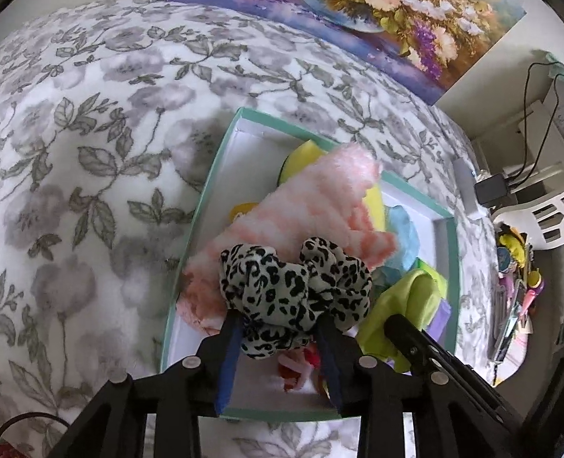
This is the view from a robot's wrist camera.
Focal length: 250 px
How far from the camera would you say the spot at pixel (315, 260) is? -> The depth is 0.124m.
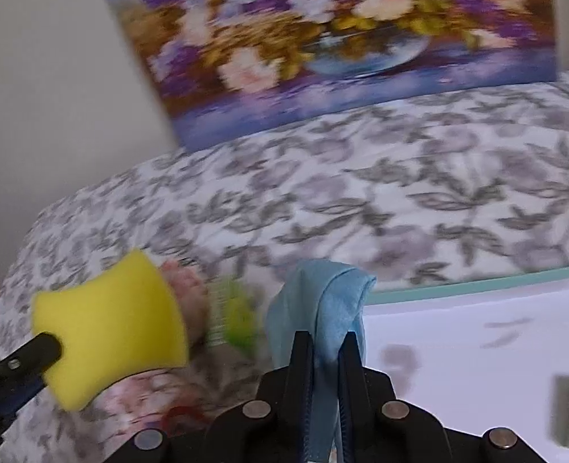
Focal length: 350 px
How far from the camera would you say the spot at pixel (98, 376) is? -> The depth is 0.170m.
